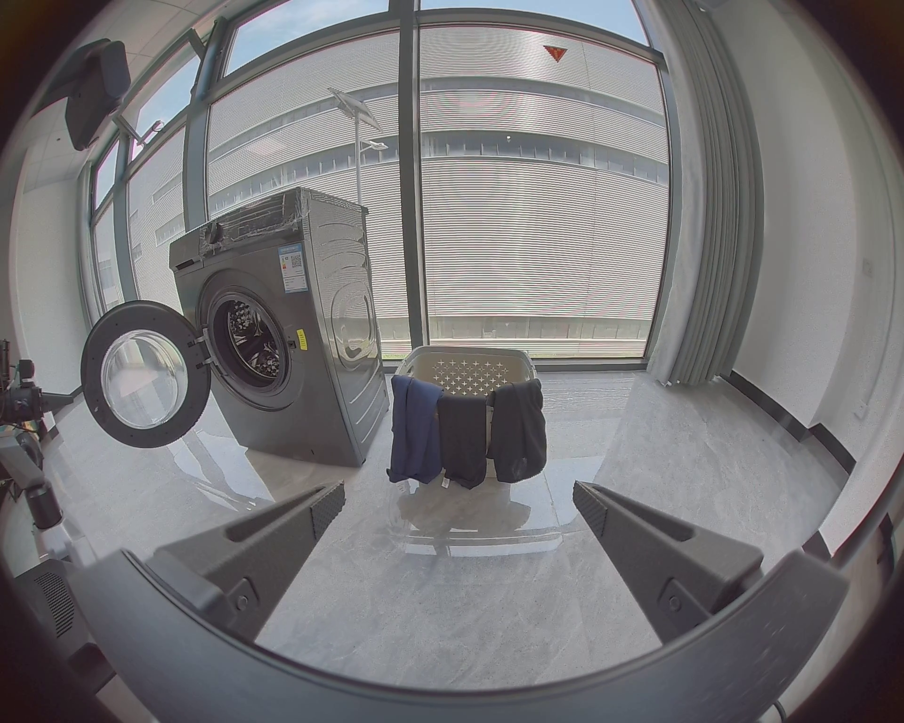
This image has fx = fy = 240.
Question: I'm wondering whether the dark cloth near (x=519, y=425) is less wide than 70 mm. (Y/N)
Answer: N

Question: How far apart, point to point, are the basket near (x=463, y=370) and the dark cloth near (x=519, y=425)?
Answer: Somewhere around 334 mm.

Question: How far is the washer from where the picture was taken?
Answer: That's 564 mm.

